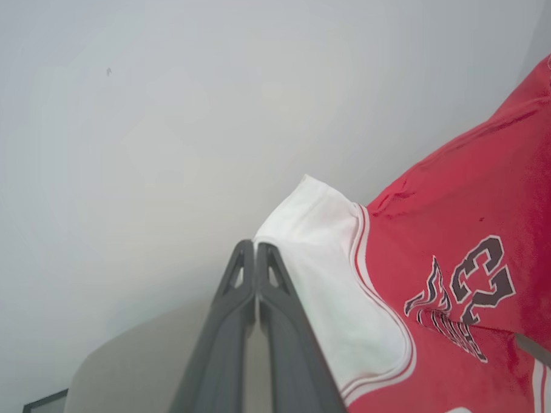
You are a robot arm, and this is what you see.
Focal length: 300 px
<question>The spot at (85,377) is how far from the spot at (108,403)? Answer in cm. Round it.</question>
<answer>approx. 6 cm</answer>
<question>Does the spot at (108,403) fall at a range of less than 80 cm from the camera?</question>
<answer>yep</answer>
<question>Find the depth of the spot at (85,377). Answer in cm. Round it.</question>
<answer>approx. 42 cm</answer>
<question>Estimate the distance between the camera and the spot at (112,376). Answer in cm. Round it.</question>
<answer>approx. 42 cm</answer>
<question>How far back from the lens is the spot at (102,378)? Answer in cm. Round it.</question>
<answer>approx. 42 cm</answer>
